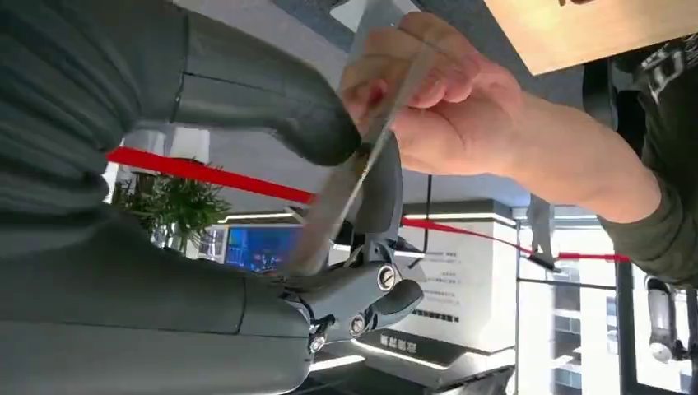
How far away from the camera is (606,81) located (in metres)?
0.806

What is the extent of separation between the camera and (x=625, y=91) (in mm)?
1009

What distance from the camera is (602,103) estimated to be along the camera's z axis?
0.808 m

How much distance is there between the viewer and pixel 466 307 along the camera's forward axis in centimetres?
478.7

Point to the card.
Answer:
(354, 176)
